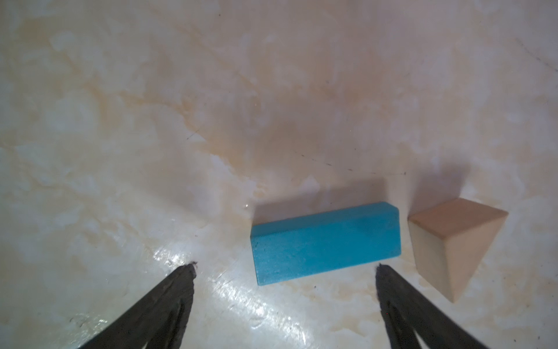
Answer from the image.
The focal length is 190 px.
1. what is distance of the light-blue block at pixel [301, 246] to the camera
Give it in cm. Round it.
roughly 11 centimeters
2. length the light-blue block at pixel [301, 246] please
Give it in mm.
roughly 88 millimeters
